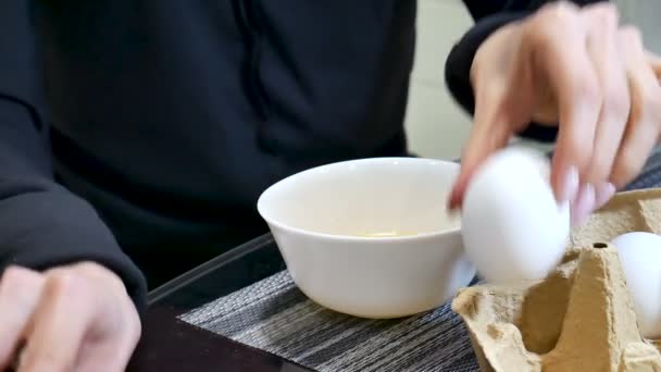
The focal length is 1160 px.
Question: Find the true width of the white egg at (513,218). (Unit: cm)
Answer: About 4.8 cm across.

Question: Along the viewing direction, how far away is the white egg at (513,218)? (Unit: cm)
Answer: It's roughly 51.9 cm from the lens.

